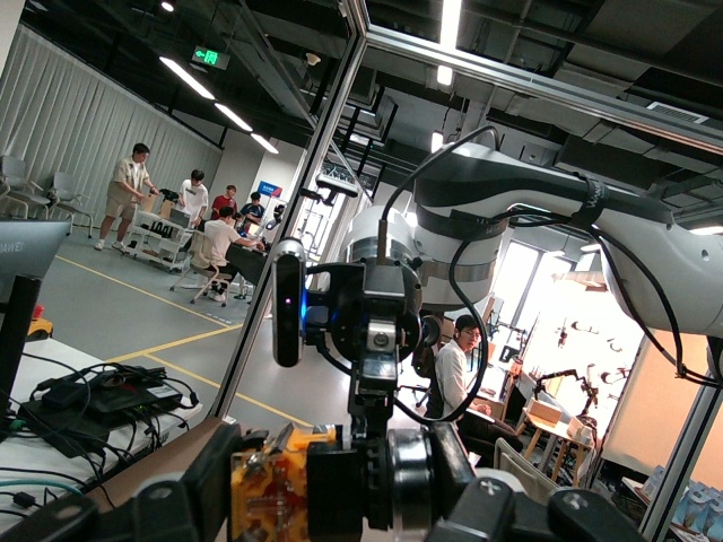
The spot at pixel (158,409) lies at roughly 1.129 m from the camera.
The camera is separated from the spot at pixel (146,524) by 0.097 m.
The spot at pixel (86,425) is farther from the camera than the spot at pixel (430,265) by 0.513 m.
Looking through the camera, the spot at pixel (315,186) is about 1.207 m away.
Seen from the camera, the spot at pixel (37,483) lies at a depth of 0.769 m.
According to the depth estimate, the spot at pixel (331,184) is 1.166 m from the camera.
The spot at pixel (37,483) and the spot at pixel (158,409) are 0.363 m apart.
